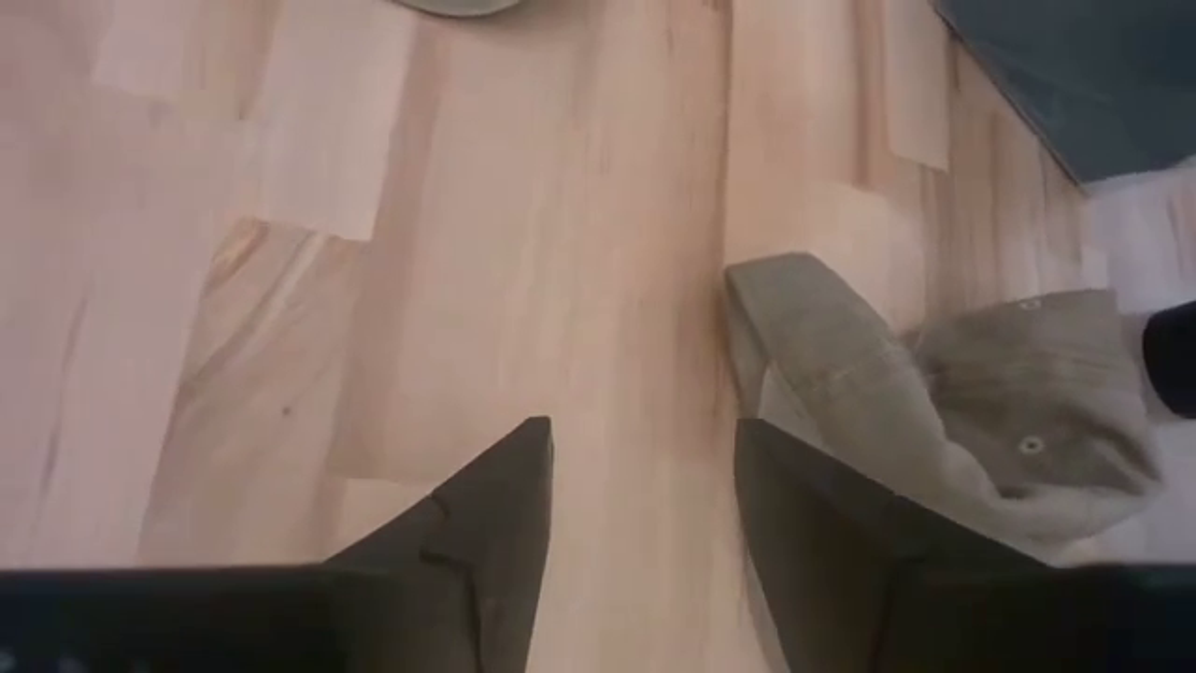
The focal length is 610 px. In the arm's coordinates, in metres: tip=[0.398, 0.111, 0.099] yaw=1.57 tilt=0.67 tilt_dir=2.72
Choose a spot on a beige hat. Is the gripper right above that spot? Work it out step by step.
Beige hat: at (982, 412)
Spot straight below the gripper: (529, 467)
Offset right in the image ≈ 0.175 m
Offset up in the image ≈ 0.022 m
Image right, in the arm's axes = (cos(yaw), sin(yaw)) = (cos(1.57), sin(1.57)) = (0.001, 1.000)
Image up, in the arm's axes = (-sin(yaw), cos(yaw)) = (-1.000, 0.001)
Move = offset right × image right + offset up × image up = 0.175 × (0.001, 1.000) + 0.022 × (-1.000, 0.001) = (-0.022, 0.175) m
Target = tip + move = (0.398, 0.111) + (-0.022, 0.175) = (0.376, 0.286) m
Distance to move = √((-0.022)² + 0.175²) = 0.176 m
Lined up (within 0.02 m)? 0.176 ≥ 0.02, so no
